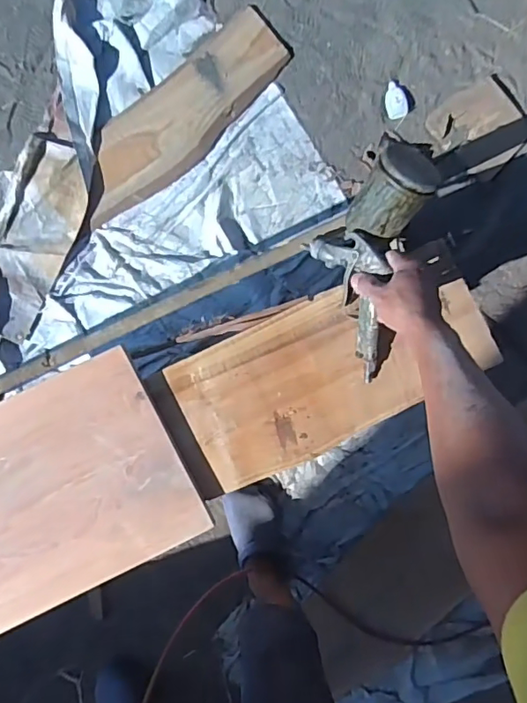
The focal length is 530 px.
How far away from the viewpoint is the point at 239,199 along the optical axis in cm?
115.8

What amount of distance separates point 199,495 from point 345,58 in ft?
3.201

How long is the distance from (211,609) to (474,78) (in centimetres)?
132.6

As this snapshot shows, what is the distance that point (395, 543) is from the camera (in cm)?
121.9

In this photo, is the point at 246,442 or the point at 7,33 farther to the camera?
the point at 7,33

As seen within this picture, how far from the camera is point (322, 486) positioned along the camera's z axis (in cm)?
120.7

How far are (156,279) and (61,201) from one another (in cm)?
25.1

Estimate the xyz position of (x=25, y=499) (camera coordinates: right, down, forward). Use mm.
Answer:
(-321, 200, 718)

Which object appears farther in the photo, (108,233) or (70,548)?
(108,233)

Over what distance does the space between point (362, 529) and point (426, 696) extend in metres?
0.422

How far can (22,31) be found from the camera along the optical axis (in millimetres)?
1086

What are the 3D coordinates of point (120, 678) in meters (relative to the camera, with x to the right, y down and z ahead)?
(-0.309, 0.707, 1.151)

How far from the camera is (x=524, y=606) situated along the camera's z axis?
0.303 metres

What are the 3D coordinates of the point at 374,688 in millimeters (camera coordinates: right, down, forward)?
(261, 790, 1249)

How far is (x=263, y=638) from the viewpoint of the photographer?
732 mm

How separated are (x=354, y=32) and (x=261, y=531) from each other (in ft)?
3.596

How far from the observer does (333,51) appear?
3.792 ft

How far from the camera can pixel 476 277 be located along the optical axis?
48.07 inches

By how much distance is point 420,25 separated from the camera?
1.168 meters

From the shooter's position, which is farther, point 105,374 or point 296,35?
point 296,35

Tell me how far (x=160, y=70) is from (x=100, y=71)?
0.404 ft
